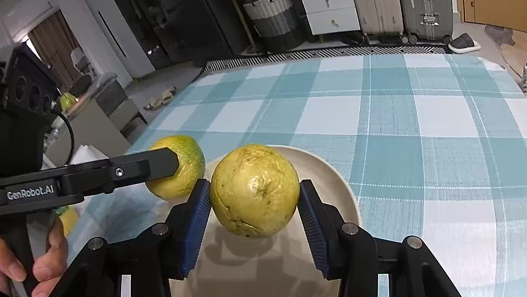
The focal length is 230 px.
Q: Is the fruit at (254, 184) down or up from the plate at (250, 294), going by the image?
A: up
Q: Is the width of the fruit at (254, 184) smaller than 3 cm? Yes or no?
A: no
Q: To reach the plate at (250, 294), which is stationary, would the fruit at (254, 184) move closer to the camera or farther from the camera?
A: farther
